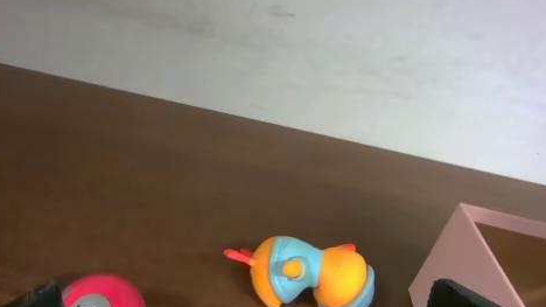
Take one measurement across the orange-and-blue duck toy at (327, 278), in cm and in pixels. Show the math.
Physical size ≈ 9.7 cm
Opposite edges: (250, 270), (373, 284)
Size in the image = sqrt((373 - 250)^2 + (284 - 270)^2) = 124 px
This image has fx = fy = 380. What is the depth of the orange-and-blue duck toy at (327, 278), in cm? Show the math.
Distance from the camera = focal length * physical size / size in the image = 380 * 9.7 / 124 = 29.7 cm
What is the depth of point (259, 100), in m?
0.609
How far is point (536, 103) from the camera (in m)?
0.555
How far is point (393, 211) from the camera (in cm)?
46.2
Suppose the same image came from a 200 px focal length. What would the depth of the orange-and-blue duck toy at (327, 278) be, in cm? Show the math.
Distance from the camera = focal length * physical size / size in the image = 200 * 9.7 / 124 = 15.6 cm
